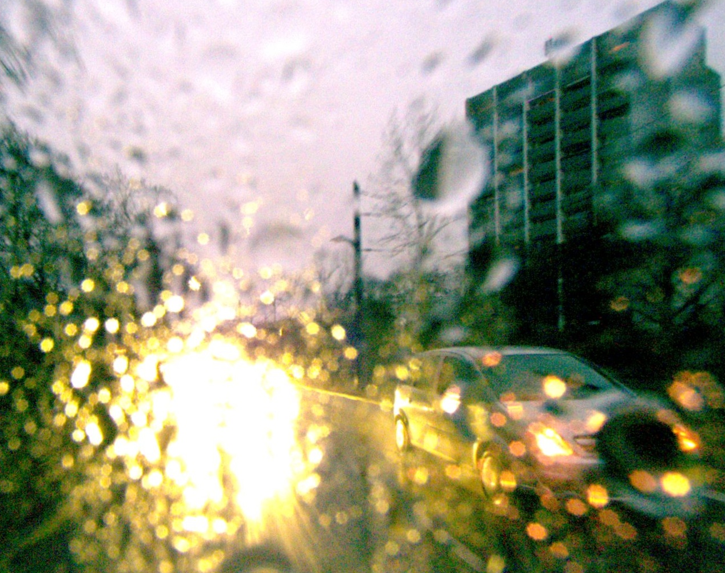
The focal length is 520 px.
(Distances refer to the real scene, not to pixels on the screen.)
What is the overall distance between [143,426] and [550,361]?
3754 cm

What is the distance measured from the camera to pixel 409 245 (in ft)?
55.8

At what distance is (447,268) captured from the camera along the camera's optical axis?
39413mm

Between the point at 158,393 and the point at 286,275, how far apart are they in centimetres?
1554

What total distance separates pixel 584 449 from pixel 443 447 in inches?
55.5

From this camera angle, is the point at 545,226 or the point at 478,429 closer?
the point at 478,429

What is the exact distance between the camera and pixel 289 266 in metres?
35.4

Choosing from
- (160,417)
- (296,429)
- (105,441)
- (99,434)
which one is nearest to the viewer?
(105,441)

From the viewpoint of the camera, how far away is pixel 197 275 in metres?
34.2

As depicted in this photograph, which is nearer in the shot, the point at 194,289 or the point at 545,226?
the point at 194,289

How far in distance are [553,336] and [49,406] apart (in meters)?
44.3

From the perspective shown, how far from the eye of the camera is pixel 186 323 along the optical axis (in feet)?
205

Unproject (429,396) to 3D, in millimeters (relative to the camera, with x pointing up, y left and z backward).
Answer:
(-1419, -820, -7071)

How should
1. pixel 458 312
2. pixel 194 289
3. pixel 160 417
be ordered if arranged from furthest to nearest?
pixel 458 312
pixel 194 289
pixel 160 417

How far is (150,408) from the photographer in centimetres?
1550

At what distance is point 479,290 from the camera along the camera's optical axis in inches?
2049

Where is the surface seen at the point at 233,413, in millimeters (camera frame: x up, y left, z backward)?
(-3426, 3498, -13726)

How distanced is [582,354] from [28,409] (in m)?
38.7

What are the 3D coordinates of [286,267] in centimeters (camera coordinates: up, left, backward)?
(139, 524, -3571)

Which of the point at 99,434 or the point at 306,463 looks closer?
the point at 306,463

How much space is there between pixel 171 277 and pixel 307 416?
22120 mm

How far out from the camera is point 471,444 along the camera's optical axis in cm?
594

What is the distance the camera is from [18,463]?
6379mm
